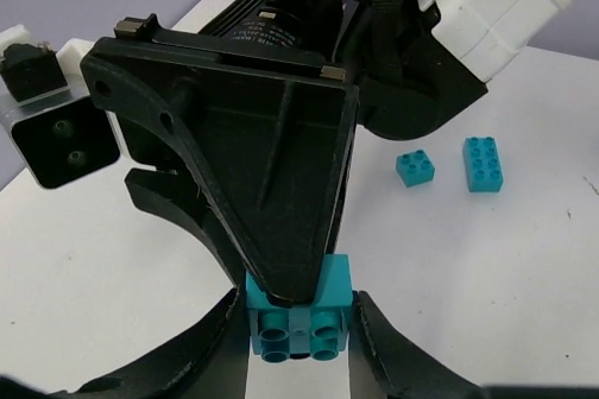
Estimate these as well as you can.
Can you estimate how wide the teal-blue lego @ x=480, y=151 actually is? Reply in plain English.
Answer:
Something like 3.6 centimeters.
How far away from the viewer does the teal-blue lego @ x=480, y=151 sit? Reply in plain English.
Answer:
Maybe 50.5 centimeters.
